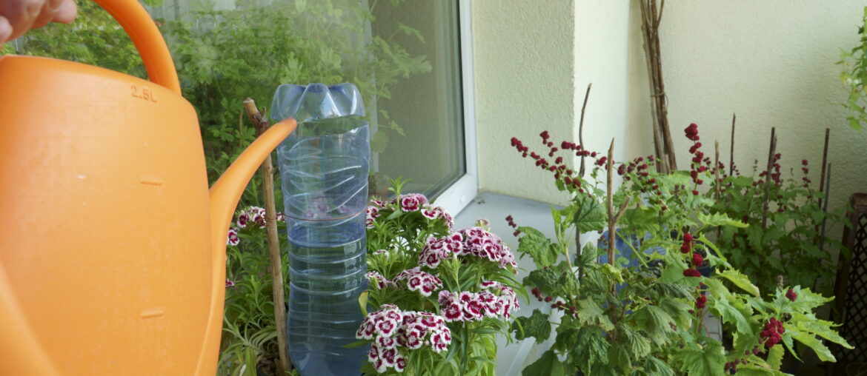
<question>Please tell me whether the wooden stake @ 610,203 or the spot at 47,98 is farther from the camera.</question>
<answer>wooden stake @ 610,203</answer>
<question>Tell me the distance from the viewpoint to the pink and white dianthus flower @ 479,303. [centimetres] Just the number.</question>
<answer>84.7</answer>
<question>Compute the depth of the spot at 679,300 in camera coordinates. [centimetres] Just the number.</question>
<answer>95.9</answer>
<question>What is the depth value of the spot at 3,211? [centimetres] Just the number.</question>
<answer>55.3</answer>
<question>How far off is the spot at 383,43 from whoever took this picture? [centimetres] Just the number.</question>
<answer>126.9</answer>
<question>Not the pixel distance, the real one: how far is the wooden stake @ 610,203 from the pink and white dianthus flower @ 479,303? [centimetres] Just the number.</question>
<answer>24.8</answer>
